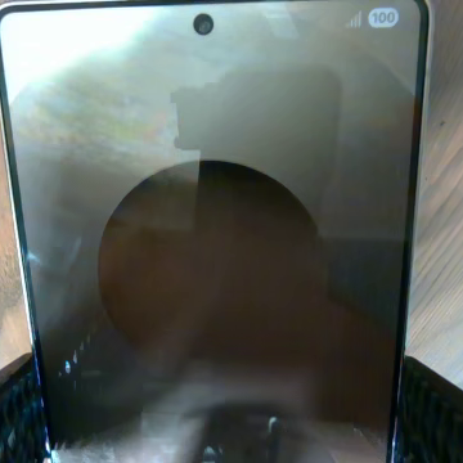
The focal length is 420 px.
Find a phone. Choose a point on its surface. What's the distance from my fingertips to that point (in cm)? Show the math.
Where the fingertips would meet: pixel (224, 379), depth ~ 9.5 cm
Phone: pixel (212, 120), depth ~ 7.4 cm
Forward = object depth - fingertip depth = 7.4 - 9.5 = -2.1 cm
Right of the fingertips ~ -0.2 cm
Down from the fingertips ~ -5.4 cm
Distance = sqrt(forward**2 + right**2 + down**2) = sqrt((-2.1)**2 + (-0.2)**2 + (-5.4)**2) = 5.8 cm
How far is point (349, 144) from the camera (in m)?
0.07
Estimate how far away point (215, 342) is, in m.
0.09
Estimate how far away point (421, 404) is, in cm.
8.8
